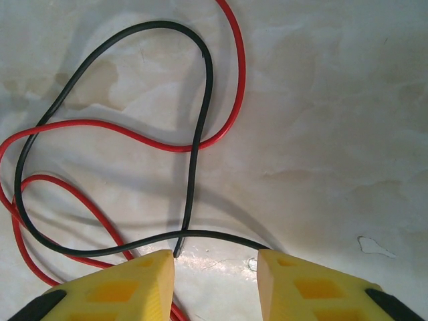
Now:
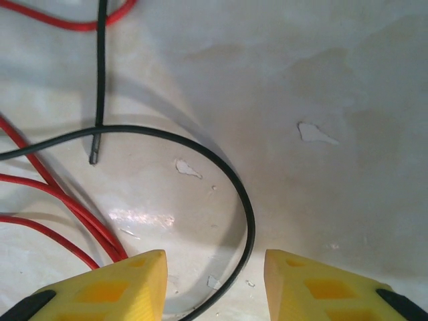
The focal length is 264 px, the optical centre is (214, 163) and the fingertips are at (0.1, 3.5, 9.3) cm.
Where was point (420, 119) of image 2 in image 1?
out of view
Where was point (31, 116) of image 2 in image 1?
[125, 212]
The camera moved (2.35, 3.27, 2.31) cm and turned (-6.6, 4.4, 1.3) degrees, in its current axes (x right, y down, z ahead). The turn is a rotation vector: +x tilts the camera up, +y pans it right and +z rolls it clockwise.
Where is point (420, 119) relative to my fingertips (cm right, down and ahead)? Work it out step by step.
Same point in image 1: out of view, so can't triangulate
Depth by eye ≈ 9.2 cm
Right of the camera = (x − centre x) × depth / focal length = (420 − 214) × 9.2 / 264 = 7.2 cm
Down from the camera = (y − centre y) × depth / focal length = (119 − 163) × 9.2 / 264 = -1.5 cm
Offset = (right, down, depth) − fingertips = (7.2, -1.5, 9.2) − (0.1, 3.5, 9.3) = (7.1, -5.0, -0.1) cm
If I closed now, would that point be between the fingertips? no
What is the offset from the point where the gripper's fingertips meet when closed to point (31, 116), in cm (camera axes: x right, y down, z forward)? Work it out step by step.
Same point in image 1: (125, 212)
Lens distortion: small
Without the rotation = (125, 212) rotated by (6.6, -4.4, -1.3) degrees = (104, 184)
Disparity in x = 104 − 31 = 73 px
Pixels from centre = 104 − 214 = -110 px
Depth = (focal length × move right − pixels from centre × move ahead) / disparity = (264 × 2.35 − (-110) × 2.31) / 73 = (620.4 − (-254.1)) / 73 = 874.5 / 73 = 12.0 cm
Right of the camera = (x − centre x) × depth / focal length = (31 − 214) × 12.0 / 264 = -8.3 cm
Down from the camera = (y − centre y) × depth / focal length = (116 − 163) × 12.0 / 264 = -2.1 cm
Offset = (right, down, depth) − fingertips = (-8.3, -2.1, 12.0) − (0.1, 3.5, 9.3) = (-8.4, -5.6, 2.7) cm
If I closed now, would that point be between the fingertips? no
